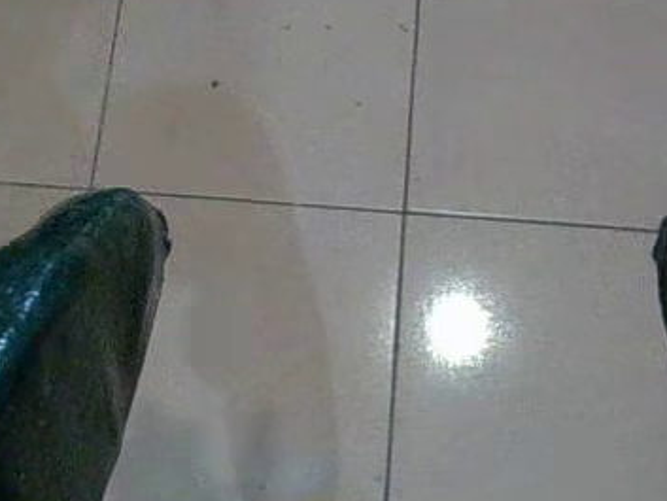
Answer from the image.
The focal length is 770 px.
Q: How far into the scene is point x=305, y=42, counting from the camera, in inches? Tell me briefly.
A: Roughly 29.7 inches from the viewpoint.
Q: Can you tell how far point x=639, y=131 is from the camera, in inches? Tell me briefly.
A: The depth is 29.0 inches.
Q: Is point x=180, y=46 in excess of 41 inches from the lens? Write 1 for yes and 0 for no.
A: 0
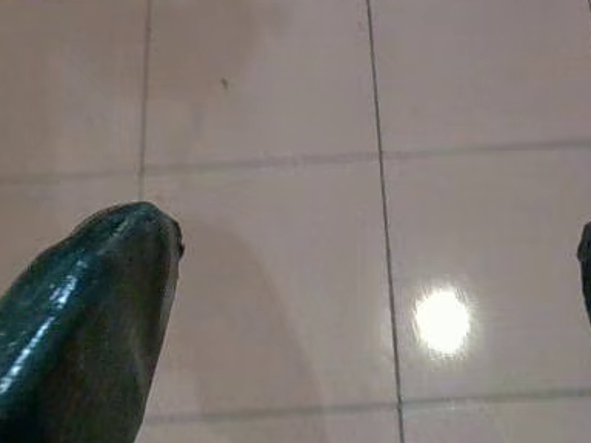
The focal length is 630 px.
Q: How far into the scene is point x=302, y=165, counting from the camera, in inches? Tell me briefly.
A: Roughly 30.6 inches from the viewpoint.
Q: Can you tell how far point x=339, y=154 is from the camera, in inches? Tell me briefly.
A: The depth is 30.5 inches.
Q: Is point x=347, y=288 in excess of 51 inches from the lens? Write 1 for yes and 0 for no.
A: 0
